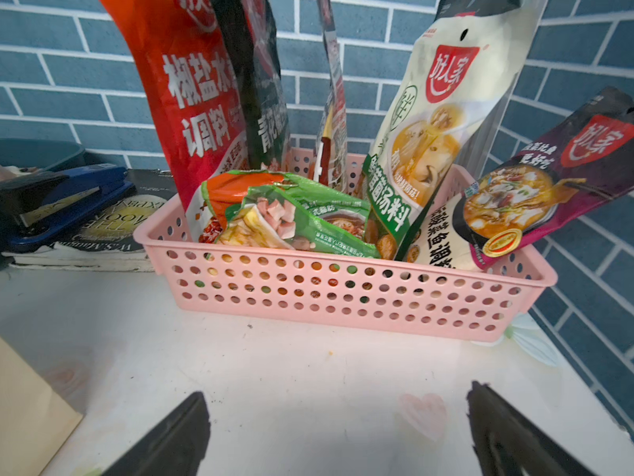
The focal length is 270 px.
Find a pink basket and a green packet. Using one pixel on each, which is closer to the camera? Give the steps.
Pink basket: pixel (304, 286), depth: about 23.2 cm
Green packet: pixel (272, 222), depth: about 19.3 cm
Comparison: 19.3 < 23.2
Closer: green packet
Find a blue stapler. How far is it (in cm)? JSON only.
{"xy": [48, 200], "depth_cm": 29.3}
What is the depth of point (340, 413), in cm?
20.1
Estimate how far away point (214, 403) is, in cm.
19.9
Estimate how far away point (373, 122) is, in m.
0.443
